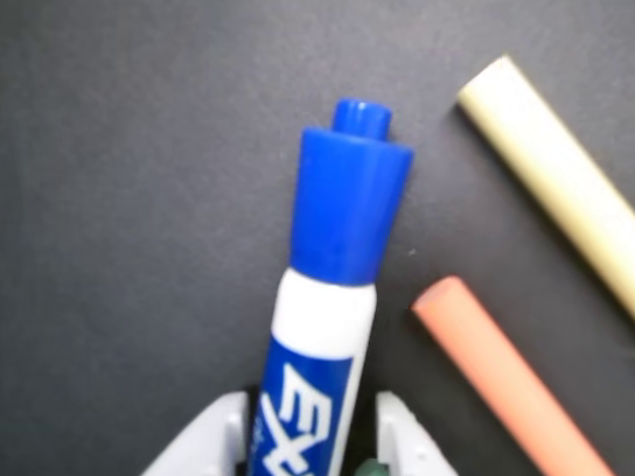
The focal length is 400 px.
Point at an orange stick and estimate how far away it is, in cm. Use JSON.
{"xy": [454, 317], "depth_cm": 7.2}
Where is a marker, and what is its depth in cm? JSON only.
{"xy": [354, 172], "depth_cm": 5.9}
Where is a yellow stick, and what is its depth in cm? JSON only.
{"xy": [499, 99], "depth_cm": 6.6}
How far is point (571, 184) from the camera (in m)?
0.067
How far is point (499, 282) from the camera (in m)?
0.079
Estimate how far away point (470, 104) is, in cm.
6.8
